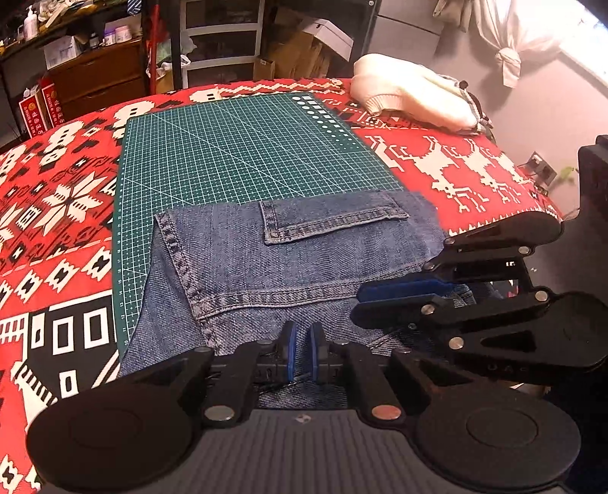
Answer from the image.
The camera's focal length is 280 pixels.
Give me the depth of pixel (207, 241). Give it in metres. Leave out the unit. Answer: 0.183
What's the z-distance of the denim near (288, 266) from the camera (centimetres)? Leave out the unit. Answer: 18.3
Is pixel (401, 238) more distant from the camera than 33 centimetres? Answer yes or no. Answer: No.
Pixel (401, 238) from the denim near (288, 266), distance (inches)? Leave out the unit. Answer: 3.8
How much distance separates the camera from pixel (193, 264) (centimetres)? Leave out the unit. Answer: 17.2
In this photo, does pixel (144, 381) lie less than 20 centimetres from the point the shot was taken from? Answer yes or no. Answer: Yes.
